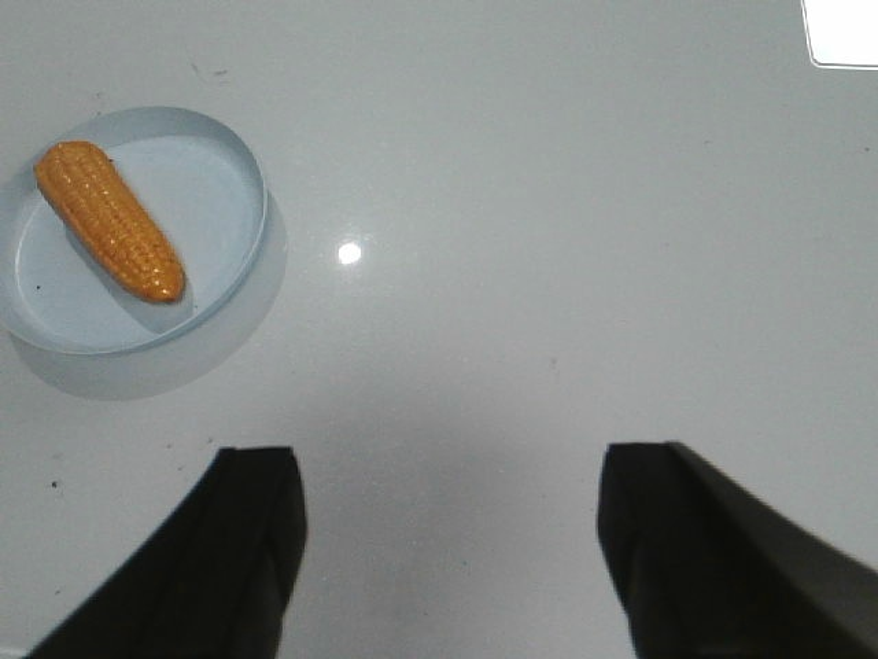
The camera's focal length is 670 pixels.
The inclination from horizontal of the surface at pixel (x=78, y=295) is 1 degree.
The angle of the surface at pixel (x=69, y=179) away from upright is 84 degrees.
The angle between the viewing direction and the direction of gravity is 24 degrees.
